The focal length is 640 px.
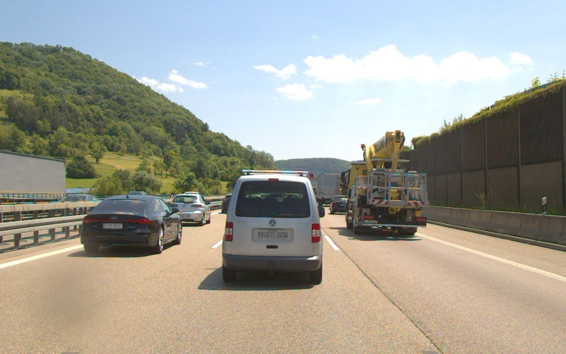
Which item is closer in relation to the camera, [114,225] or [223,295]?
[223,295]

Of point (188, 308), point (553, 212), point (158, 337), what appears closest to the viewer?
point (158, 337)

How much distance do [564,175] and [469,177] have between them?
13.1m

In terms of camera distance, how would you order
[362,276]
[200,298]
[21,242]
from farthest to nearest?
[21,242] > [362,276] > [200,298]

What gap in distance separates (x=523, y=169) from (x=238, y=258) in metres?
21.6

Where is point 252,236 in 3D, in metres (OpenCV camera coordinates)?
(-0.48, 0.90, 10.14)

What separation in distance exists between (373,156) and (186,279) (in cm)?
1810

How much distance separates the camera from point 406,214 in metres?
24.3

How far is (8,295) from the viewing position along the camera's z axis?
31.0 ft

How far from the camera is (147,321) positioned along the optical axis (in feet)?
25.1

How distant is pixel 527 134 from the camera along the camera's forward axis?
2770 cm

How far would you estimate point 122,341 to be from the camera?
21.4ft

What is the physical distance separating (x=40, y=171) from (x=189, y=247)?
110 feet

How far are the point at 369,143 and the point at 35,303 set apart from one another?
71.9ft

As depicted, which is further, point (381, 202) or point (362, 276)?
point (381, 202)

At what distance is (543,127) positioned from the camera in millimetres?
25879

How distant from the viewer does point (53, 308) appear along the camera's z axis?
844 centimetres

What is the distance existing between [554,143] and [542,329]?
19461 mm

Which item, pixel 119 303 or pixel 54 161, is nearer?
pixel 119 303

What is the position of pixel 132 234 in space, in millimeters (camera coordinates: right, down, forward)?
(-3435, 1248, 14617)

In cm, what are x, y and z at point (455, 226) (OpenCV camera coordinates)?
(854, 232, 3116)

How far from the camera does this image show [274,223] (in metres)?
10.0

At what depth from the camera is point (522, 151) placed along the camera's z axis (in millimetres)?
28624
